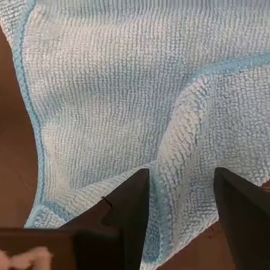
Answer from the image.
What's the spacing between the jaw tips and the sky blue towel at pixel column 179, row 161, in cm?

Approx. 0.8cm.

